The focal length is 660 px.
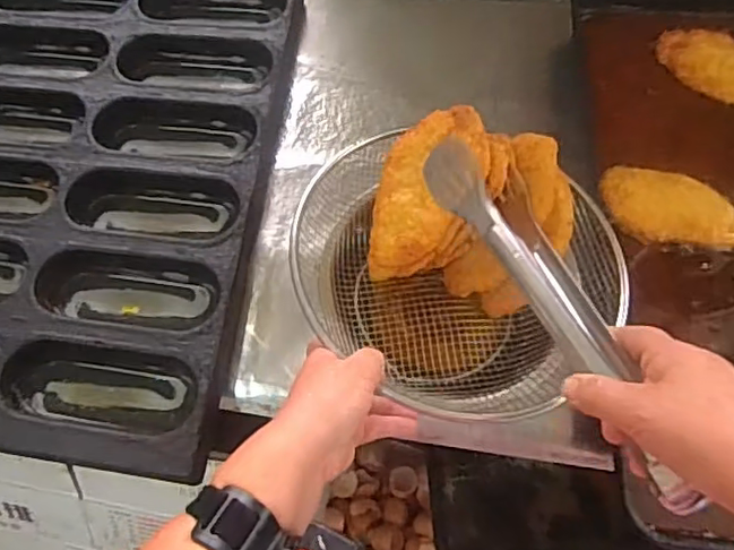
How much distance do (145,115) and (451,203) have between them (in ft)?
1.374

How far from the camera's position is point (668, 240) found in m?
0.683

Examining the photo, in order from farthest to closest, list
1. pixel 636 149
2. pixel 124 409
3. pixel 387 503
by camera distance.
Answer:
pixel 387 503 → pixel 636 149 → pixel 124 409

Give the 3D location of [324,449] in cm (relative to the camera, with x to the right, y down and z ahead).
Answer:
(-2.8, 10.6, 40.9)

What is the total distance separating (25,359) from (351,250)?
0.323m

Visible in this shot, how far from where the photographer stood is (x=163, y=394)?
0.611 metres

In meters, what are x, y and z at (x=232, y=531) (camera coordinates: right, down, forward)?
(-0.074, 0.139, 0.361)

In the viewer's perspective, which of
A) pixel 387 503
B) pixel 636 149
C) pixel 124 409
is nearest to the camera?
pixel 124 409

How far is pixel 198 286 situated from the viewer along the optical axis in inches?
25.69

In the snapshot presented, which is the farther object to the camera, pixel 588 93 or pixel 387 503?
pixel 387 503

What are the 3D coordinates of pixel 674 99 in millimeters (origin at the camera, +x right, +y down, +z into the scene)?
(332, -194, 759)

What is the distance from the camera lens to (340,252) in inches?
23.45

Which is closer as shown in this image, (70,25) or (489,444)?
(489,444)

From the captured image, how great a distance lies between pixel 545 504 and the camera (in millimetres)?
745

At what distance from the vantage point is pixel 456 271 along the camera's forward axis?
22.78 inches

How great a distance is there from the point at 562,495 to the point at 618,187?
1.073 ft

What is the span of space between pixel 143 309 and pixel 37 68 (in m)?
0.404

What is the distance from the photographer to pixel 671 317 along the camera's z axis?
2.160ft

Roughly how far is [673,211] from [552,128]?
6.05 inches

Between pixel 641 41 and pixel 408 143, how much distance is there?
1.311 feet

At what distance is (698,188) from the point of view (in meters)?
0.707

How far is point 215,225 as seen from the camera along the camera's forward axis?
2.262ft
